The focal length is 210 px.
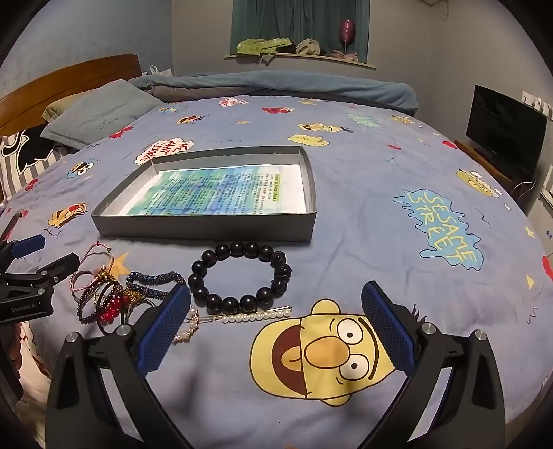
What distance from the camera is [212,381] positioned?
12.5 centimetres

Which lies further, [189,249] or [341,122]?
[341,122]

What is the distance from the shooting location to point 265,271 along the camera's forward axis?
192mm

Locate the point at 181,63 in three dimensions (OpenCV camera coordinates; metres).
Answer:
(-1.076, -1.894, 1.757)

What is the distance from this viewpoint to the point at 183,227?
211 millimetres

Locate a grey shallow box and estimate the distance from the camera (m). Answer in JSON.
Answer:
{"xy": [207, 229], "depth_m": 0.211}

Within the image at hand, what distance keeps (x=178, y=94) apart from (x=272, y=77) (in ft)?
1.899

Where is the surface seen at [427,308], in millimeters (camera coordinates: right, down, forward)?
(145, 78, 152)

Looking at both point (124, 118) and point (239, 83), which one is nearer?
point (124, 118)

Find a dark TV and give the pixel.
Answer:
[504, 127]

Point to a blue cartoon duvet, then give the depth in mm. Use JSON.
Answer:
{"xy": [380, 207], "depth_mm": 264}

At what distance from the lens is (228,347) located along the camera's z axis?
143 mm

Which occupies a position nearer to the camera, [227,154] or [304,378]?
[304,378]

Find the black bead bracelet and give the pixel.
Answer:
[241,278]

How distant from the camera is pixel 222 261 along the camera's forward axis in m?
0.203

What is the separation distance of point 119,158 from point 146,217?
1.392ft

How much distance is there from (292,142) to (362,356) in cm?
43.0

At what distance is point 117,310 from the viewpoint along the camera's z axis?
163 millimetres

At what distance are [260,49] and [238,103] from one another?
1.457m

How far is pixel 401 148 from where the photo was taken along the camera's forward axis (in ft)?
1.502

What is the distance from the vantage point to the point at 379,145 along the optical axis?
0.461m
